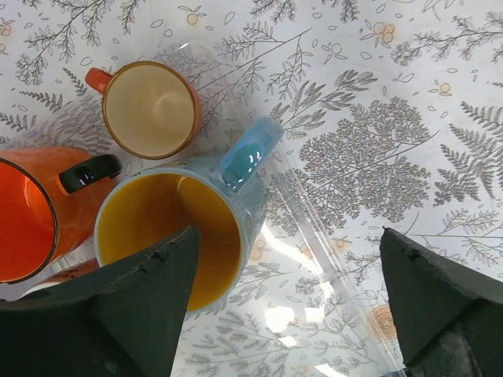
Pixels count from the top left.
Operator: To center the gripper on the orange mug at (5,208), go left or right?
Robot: left
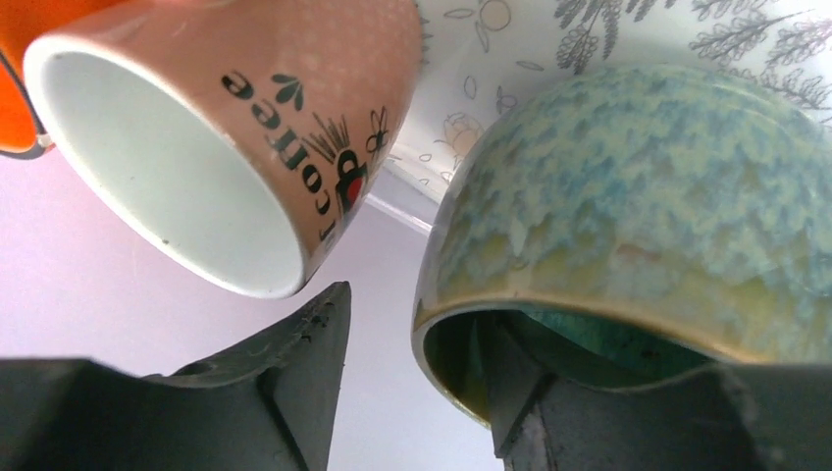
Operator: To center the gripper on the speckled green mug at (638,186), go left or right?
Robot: right
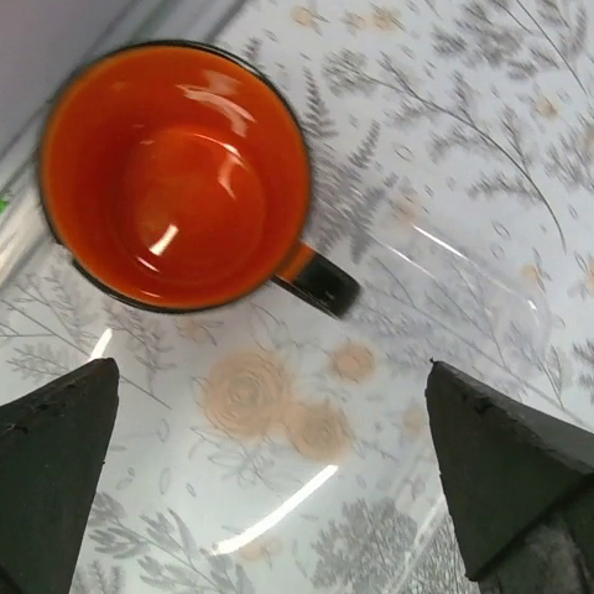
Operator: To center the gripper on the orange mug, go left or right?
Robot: left
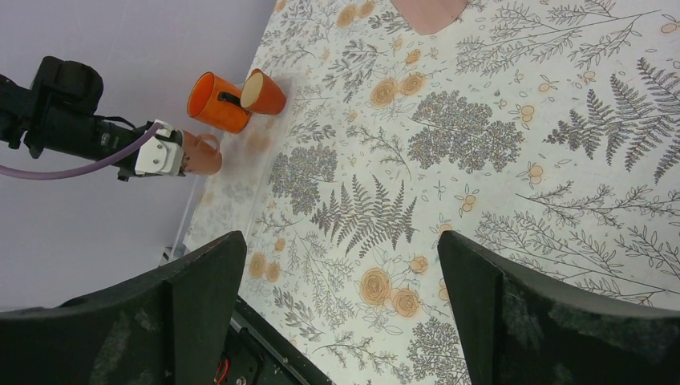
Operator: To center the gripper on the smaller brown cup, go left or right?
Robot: left
